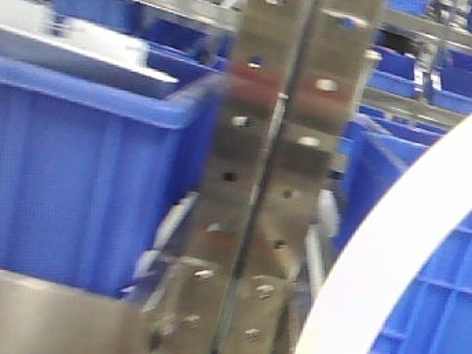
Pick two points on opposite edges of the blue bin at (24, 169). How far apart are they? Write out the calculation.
True size ≈ 15.1 cm
Endpoints: (12, 269), (37, 68)
Apparent size = √((37 - 12)² + (269 - 68)²) = 203 px
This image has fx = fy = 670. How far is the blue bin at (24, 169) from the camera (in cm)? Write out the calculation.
Distance from the camera = focal length × true size / apparent size = 670 × 15.1 / 203 = 49.8 cm
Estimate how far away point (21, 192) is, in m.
0.493
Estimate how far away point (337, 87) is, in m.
0.537
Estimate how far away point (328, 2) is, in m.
0.517
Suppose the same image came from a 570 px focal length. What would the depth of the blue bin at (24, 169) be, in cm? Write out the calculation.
Distance from the camera = focal length × true size / apparent size = 570 × 15.1 / 203 = 42.4 cm
